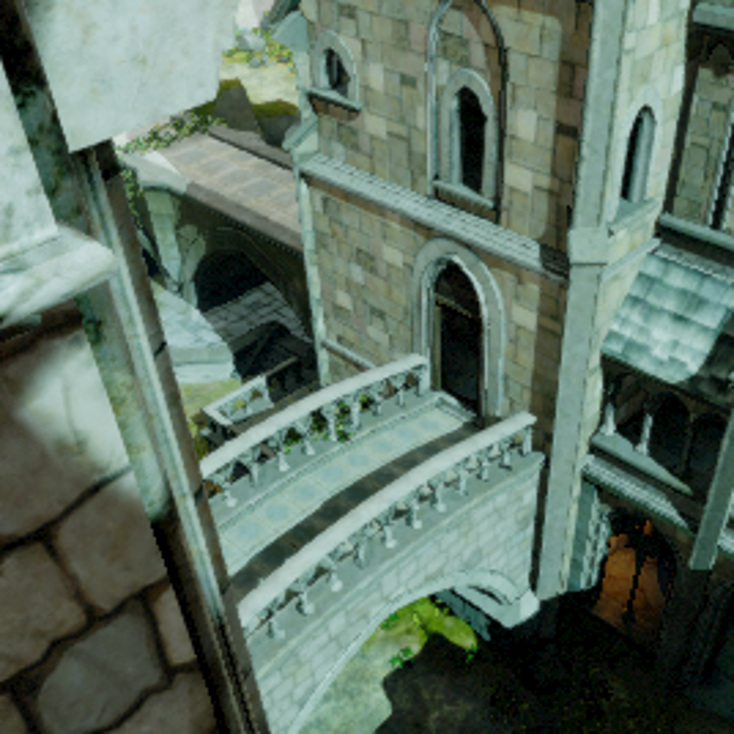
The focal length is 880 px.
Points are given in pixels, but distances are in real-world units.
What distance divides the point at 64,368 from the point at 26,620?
0.54 meters

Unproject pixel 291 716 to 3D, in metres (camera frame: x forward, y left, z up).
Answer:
(15.54, 1.38, -6.48)

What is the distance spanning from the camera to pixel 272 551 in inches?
647

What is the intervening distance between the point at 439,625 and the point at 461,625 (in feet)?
1.87

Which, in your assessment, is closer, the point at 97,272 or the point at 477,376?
the point at 97,272

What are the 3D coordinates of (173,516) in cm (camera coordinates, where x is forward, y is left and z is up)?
(191, 42, -33)

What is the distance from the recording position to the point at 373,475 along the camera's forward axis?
1802 cm

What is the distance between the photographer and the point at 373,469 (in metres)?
18.2

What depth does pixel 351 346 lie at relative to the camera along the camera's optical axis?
72.7ft

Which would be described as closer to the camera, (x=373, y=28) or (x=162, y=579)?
(x=162, y=579)

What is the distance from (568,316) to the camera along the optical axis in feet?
52.5

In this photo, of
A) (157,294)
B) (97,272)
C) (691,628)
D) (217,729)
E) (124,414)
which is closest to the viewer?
(97,272)

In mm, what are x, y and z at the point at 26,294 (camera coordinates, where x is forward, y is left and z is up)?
(1146, 422, 82)

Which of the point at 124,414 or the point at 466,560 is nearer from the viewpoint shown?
the point at 124,414

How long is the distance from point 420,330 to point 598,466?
5.02 metres

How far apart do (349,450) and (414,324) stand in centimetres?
323

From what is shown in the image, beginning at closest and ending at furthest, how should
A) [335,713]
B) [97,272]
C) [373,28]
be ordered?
[97,272]
[373,28]
[335,713]

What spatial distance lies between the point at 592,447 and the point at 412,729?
26.4 ft

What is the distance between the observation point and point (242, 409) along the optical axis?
2850 cm

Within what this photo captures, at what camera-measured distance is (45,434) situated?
160 cm

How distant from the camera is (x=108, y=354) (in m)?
1.64

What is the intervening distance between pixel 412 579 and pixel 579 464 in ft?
16.3

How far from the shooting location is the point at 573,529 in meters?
20.7
